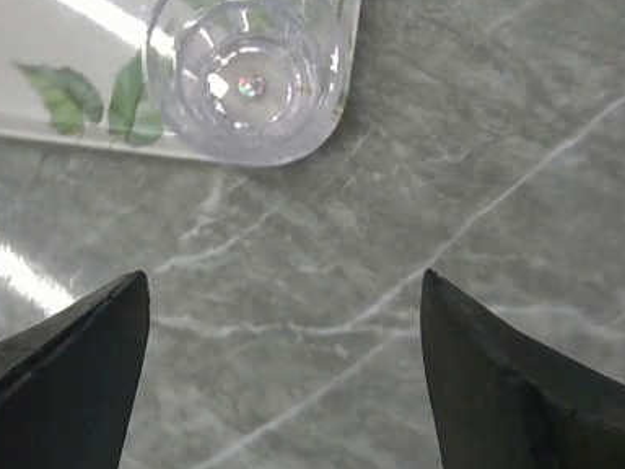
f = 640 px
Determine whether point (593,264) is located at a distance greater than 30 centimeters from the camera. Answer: Yes
